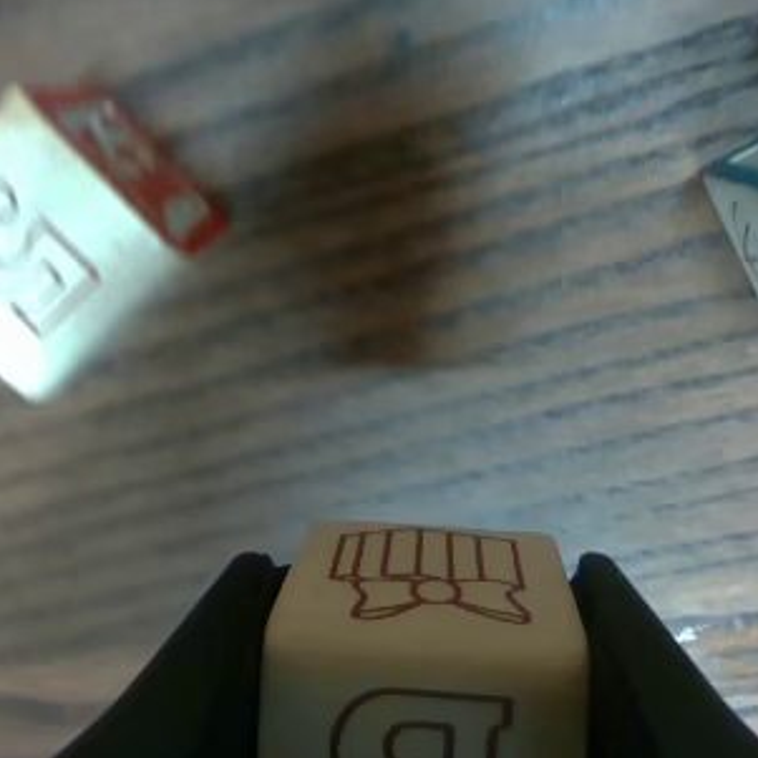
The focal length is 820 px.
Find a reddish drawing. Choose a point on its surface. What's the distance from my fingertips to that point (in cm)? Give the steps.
Where the fingertips would meet: at (394, 603), depth ~ 9.5 cm
Reddish drawing: at (409, 567), depth ~ 8.9 cm
Forward = object depth - fingertip depth = 8.9 - 9.5 = -0.6 cm
Right of the fingertips ~ 0.2 cm
Down from the fingertips ~ -0.6 cm
Distance = sqrt(forward**2 + right**2 + down**2) = sqrt((-0.6)**2 + 0.2**2 + (-0.6)**2) = 0.9 cm
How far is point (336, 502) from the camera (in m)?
0.15
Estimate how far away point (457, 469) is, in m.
0.14
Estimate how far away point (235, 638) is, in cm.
7.3
